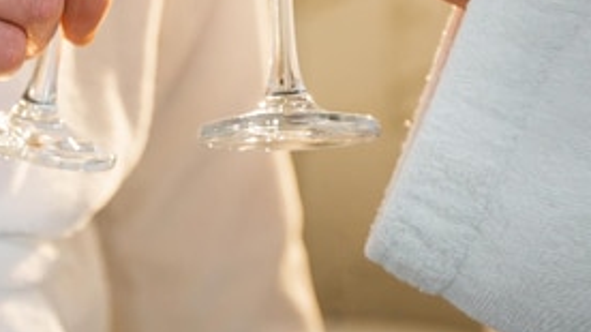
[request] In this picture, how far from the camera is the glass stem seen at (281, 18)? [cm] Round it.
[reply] Approximately 74cm.
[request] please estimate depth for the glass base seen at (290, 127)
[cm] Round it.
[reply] Approximately 70cm.
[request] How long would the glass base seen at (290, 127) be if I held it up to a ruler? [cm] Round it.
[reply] Approximately 7cm.
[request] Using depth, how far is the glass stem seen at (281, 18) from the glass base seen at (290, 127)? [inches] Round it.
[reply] Approximately 2in.
